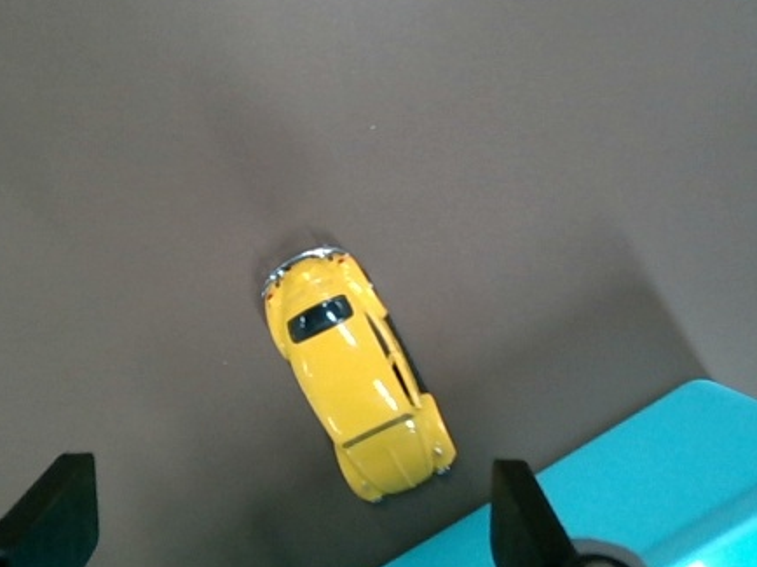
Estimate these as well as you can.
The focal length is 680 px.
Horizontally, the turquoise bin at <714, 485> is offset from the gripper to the right.
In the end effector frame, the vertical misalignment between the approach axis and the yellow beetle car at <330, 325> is 1 centimetre up.
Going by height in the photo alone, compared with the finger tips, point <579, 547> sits lower.
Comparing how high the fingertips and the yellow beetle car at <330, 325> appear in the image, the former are lower.
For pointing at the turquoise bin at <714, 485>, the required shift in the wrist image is down.
